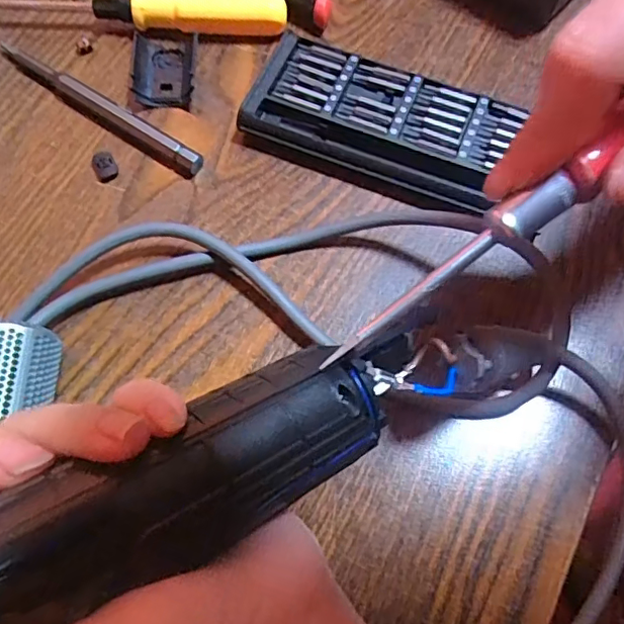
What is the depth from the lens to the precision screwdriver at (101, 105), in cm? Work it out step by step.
Edge pixels: (1, 48), (199, 170)
Actual span across the view ≈ 12.0 cm
Span in pixels = √((199 - 1)² + (170 - 48)²) = 233 px
Focal length ≈ 570 px
Distance = focal length × actual span / span in pixels = 570 × 12.0 / 233 = 29.4 cm
